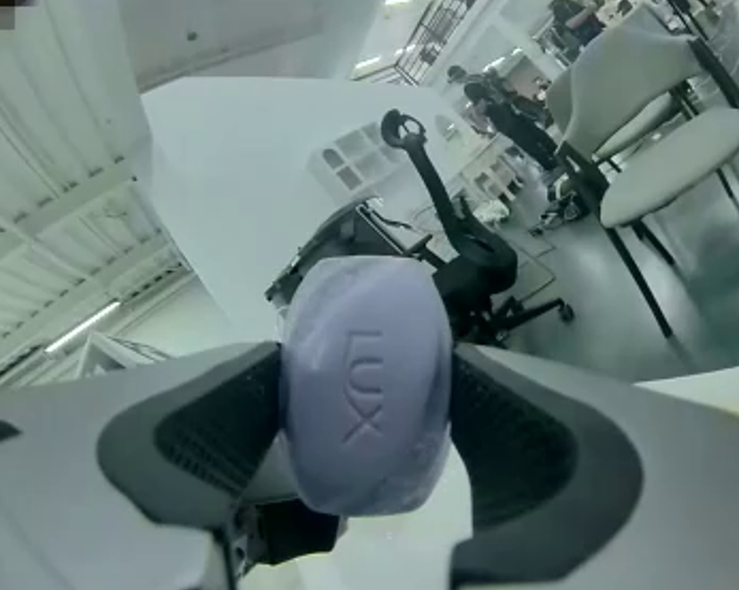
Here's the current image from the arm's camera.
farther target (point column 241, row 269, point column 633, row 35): point column 241, row 269
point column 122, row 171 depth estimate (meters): 2.04
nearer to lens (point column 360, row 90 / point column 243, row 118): point column 243, row 118
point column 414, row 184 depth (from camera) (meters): 3.30
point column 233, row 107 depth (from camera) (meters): 2.71
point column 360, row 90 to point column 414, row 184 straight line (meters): 1.50
